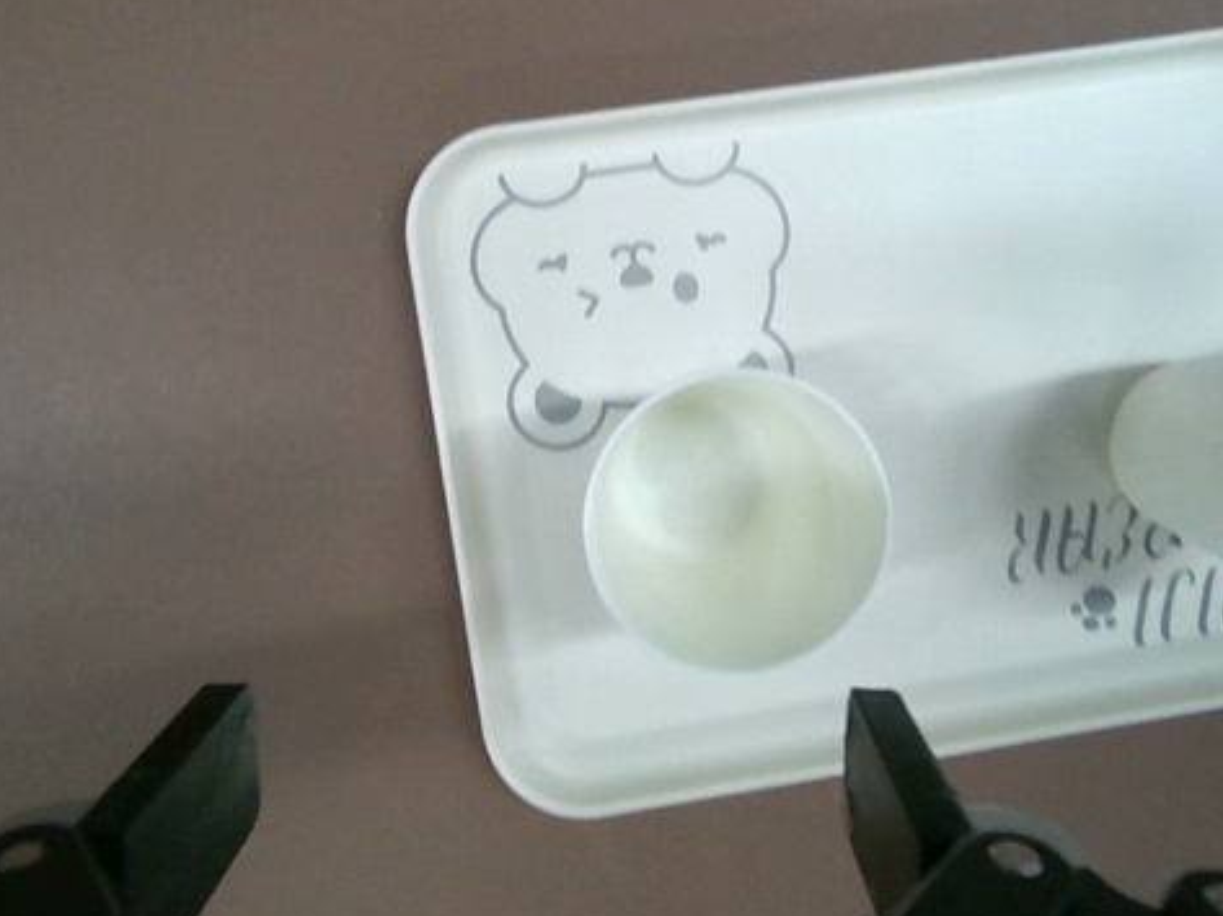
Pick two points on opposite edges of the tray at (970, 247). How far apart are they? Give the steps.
Actual size ≈ 22.2 cm
Edge pixels: (861, 79), (955, 750)
Apparent size = √((955 - 861)² + (750 - 79)²) = 678 px
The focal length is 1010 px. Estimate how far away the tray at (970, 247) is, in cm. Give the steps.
Depth = focal length · actual size / apparent size = 1010 · 22.2 / 678 = 33.1 cm
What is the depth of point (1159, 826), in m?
0.339
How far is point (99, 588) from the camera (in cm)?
32.1
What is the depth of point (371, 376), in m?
0.324
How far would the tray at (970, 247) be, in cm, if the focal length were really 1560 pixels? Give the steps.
Depth = focal length · actual size / apparent size = 1560 · 22.2 / 678 = 51.1 cm
